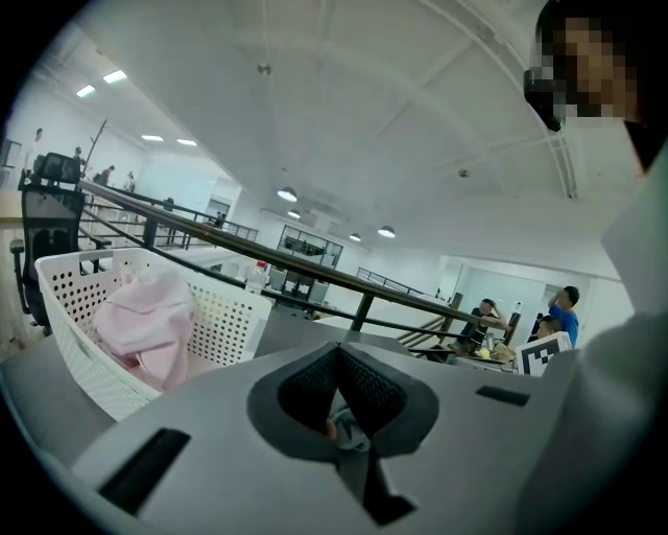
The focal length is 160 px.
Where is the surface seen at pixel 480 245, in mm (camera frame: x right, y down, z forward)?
(3162, -462, 2750)

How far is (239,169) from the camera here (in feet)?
10.827

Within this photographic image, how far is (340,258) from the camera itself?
303.52 inches

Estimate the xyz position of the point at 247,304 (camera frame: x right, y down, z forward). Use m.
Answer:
(-0.180, 0.078, 0.292)

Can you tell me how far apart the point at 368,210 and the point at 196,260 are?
17.911ft

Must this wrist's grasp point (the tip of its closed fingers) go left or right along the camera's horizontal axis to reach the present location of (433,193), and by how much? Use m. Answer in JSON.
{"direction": "right", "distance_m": 2.449}

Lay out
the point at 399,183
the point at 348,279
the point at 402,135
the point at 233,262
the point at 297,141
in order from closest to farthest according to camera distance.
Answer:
the point at 348,279 → the point at 402,135 → the point at 297,141 → the point at 399,183 → the point at 233,262

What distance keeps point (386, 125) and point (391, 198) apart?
7.516 ft

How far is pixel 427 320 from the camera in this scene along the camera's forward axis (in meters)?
2.895

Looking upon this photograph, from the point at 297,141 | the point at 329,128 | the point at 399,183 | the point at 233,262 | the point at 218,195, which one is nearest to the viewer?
the point at 329,128

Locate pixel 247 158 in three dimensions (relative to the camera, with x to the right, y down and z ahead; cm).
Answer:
(-226.8, -276.0, 327.1)

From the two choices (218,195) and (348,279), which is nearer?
(348,279)

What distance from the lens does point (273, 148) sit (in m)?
3.593

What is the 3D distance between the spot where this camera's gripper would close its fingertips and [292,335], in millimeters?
539

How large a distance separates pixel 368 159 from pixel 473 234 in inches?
117.99

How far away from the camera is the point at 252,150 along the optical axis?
3189mm

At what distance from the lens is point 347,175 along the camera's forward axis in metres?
4.071

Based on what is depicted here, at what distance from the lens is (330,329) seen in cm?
74.9

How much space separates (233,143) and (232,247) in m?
3.469

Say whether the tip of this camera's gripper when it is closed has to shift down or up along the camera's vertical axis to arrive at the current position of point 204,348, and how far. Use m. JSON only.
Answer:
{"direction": "down", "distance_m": 0.135}

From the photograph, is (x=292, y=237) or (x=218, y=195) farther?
(x=292, y=237)

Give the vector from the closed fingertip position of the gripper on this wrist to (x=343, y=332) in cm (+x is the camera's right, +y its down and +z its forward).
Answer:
(2.9, 28.4, 65.1)

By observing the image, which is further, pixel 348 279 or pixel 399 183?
pixel 399 183

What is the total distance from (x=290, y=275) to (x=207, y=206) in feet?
16.566

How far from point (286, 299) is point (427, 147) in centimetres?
349.2

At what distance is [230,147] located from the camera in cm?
249.2

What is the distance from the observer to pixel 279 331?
22.09 inches
